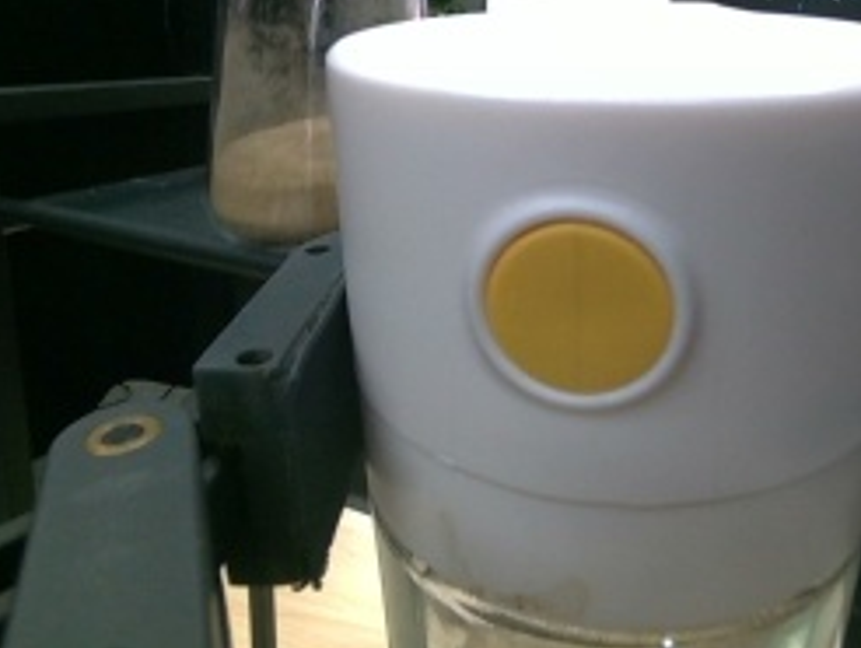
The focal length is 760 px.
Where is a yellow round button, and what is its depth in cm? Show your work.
Position in the image: (582, 306)
Endpoints: (512, 239), (646, 373)
Size in pixels = sqrt((646 - 512)^2 + (373 - 239)^2) = 190 px
Actual size: about 1.5 cm
Distance = focal length * actual size / size in pixels = 760 * 1.5 / 190 = 6.0 cm
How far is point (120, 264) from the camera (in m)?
1.542
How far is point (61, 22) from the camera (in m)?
1.324
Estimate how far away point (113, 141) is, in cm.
148.0
